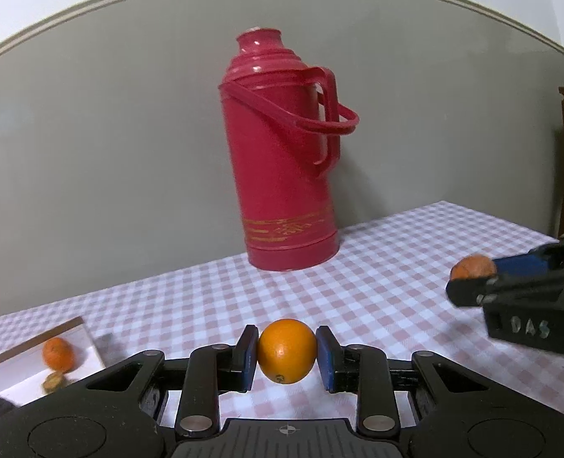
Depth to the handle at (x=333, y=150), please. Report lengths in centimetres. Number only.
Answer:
41.3
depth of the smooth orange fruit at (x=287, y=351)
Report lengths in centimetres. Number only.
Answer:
13.0
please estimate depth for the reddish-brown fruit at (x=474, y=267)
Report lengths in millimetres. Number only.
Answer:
174
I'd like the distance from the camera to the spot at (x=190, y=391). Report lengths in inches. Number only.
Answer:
2.8
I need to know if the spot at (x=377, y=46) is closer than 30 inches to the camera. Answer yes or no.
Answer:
Yes
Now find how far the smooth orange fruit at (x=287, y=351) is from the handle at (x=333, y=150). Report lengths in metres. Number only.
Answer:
0.332
